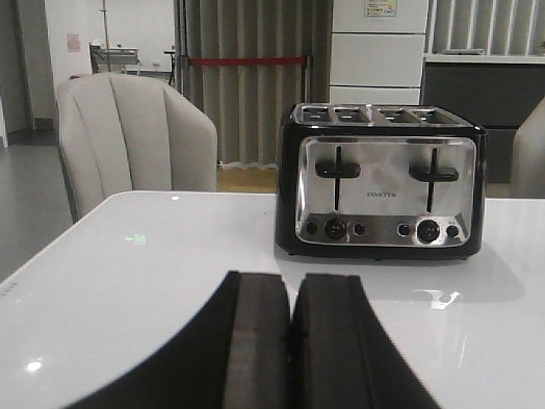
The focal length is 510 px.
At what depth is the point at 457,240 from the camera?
0.62 meters

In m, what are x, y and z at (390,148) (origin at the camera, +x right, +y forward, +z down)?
(0.140, 0.598, -0.067)

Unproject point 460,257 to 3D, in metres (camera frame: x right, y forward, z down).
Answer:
(0.235, 0.632, 0.066)

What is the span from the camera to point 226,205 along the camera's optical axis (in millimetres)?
868

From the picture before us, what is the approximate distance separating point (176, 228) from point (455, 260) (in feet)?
1.30

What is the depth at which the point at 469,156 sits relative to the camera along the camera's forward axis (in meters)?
0.60

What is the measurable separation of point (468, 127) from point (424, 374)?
30.4 cm

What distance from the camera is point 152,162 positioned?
1629mm

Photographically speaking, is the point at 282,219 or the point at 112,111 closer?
the point at 282,219

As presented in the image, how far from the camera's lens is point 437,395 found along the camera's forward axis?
0.40 metres

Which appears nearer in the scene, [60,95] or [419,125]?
[419,125]

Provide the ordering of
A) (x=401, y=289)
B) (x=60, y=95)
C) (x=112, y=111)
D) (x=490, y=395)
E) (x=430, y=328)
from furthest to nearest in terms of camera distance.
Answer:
(x=112, y=111) → (x=60, y=95) → (x=401, y=289) → (x=430, y=328) → (x=490, y=395)

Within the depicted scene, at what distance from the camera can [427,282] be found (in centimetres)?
59.2

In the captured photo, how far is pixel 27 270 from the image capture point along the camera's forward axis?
63.3cm

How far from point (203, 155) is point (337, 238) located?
1.08m

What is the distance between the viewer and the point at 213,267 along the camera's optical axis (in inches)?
24.92

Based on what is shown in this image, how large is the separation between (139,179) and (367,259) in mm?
1127

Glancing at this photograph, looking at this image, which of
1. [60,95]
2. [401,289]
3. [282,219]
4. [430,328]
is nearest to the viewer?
[430,328]

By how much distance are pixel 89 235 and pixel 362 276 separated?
1.285 ft

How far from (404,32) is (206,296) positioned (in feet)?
9.97

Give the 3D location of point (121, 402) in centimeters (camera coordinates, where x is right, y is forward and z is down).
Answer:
(-2.0, 6.9, 2.6)

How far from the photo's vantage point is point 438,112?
2.347ft

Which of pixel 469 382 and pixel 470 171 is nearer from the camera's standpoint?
pixel 469 382
